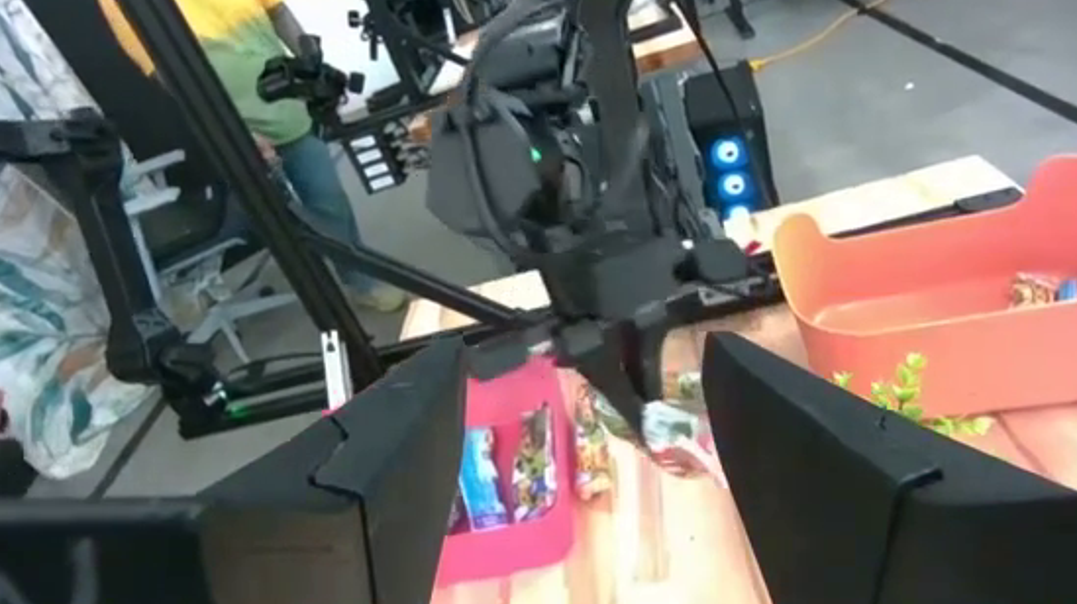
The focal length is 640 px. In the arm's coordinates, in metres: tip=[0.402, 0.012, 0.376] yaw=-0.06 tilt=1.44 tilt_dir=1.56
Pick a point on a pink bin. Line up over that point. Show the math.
Pink bin: at (491, 553)
Going straight down, the gripper lands: below the picture
Gap right in the picture ≈ -0.178 m
Gap up in the picture ≈ 0.236 m
Picture right, in the arm's axes = (cos(yaw), sin(yaw)) = (cos(-0.06), sin(-0.06)) = (0.998, -0.060)
Picture up, in the arm's axes = (-sin(yaw), cos(yaw)) = (0.060, 0.998)
Move = gap right · picture right + gap up · picture up = -0.178 · (0.998, -0.060) + 0.236 · (0.060, 0.998) = (-0.163, 0.246) m
Goal = tip + move = (0.402, 0.012) + (-0.163, 0.246) = (0.239, 0.258) m
Length of the move = √((-0.163)² + 0.246²) = 0.295 m
Lined up to begin with (within 0.02 m)? 0.295 ≥ 0.02, so no
